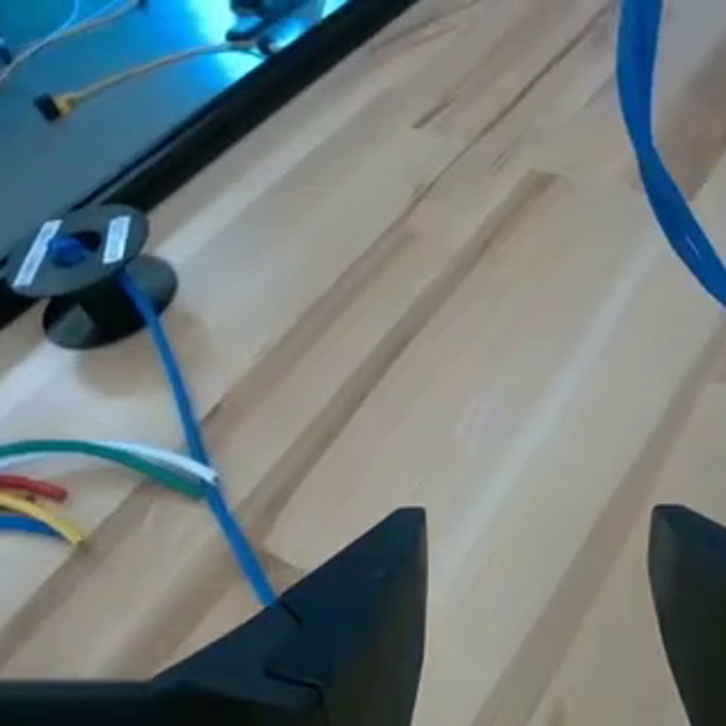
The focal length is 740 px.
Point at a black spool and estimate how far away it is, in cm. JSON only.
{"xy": [67, 264], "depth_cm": 33.8}
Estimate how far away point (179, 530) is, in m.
0.272
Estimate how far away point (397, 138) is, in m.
0.429
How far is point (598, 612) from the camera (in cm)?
23.1
